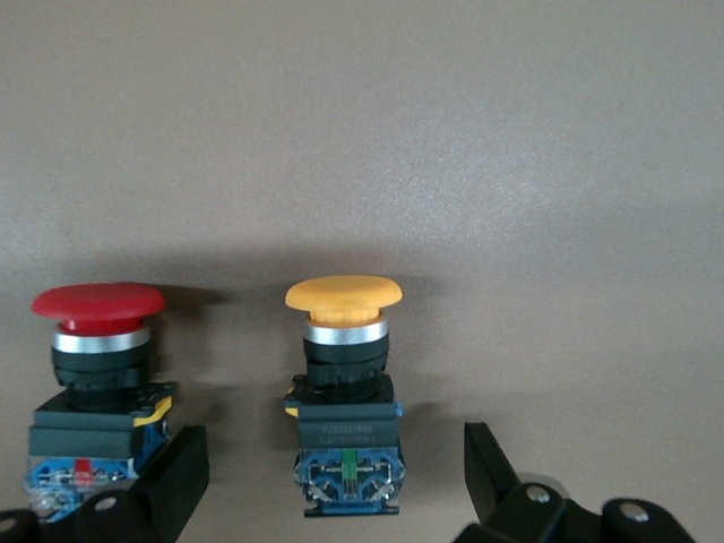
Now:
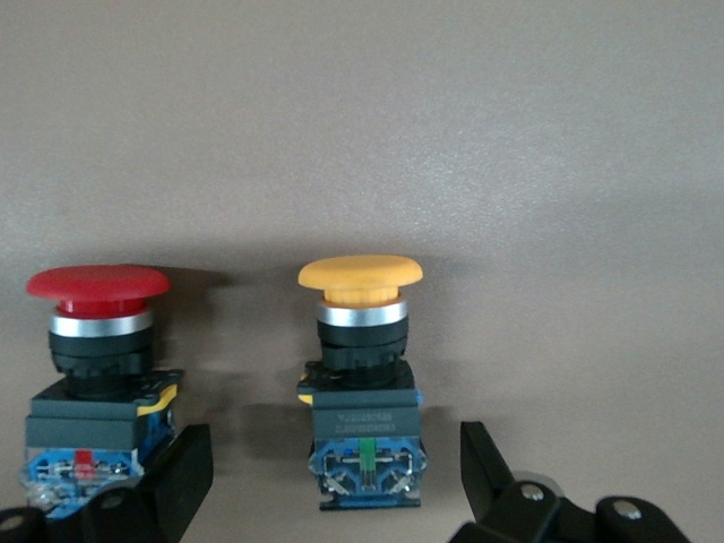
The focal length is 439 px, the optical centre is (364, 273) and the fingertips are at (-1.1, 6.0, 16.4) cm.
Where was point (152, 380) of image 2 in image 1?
[148, 392]
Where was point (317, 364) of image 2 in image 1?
[303, 379]
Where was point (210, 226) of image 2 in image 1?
[204, 247]
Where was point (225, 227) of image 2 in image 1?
[218, 248]
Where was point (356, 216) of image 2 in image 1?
[342, 238]
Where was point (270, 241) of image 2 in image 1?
[261, 261]
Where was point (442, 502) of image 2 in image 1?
[423, 509]
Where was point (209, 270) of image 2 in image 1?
[204, 289]
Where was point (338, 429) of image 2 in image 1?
[321, 441]
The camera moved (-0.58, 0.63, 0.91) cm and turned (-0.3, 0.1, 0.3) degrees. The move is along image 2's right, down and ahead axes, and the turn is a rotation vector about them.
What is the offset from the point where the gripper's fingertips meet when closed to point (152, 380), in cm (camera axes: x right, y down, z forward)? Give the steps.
In image 1: (148, 392)
Lens distortion: small
Corrected for the turn = (148, 392) rotated by (0.3, -0.1, -0.3) degrees = (148, 391)
Parallax in y = 391 - 380 = 11 px
Pixels from centre = 391 - 273 = 118 px
Depth = (focal length × move down - pixels from centre × move ahead) / parallax = (439 × 0.63 - 118 × 0.91) / 11 = (276.57 - 107.38) / 11 = 169.19 / 11 = 15.4 cm
Right of the camera = (x - centre x) × depth / focal length = (152 - 364) × 15.4 / 439 = -7.4 cm
Down from the camera = (y - centre y) × depth / focal length = (380 - 273) × 15.4 / 439 = 3.8 cm
Offset = (right, down, depth) - fingertips = (-7.4, 3.8, 15.4) - (-1.1, 6.0, 16.4) = (-6.3, -2.2, -1.0) cm
Between the fingers? no
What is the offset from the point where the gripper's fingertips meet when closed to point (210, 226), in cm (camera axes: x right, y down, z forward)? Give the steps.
In image 1: (204, 247)
Lens distortion: small
Corrected for the turn = (204, 247) rotated by (0.3, -0.1, -0.3) degrees = (203, 246)
Parallax in y = 246 - 226 = 20 px
Pixels from centre = 246 - 273 = -27 px
Depth = (focal length × move down - pixels from centre × move ahead) / parallax = (439 × 0.63 - (-27) × 0.91) / 20 = (276.57 - (-24.57)) / 20 = 301.14 / 20 = 15.1 cm
Right of the camera = (x - centre x) × depth / focal length = (210 - 364) × 15.1 / 439 = -5.3 cm
Down from the camera = (y - centre y) × depth / focal length = (226 - 273) × 15.1 / 439 = -1.6 cm
Offset = (right, down, depth) - fingertips = (-5.3, -1.6, 15.1) - (-1.1, 6.0, 16.4) = (-4.2, -7.6, -1.3) cm
Between the fingers? no
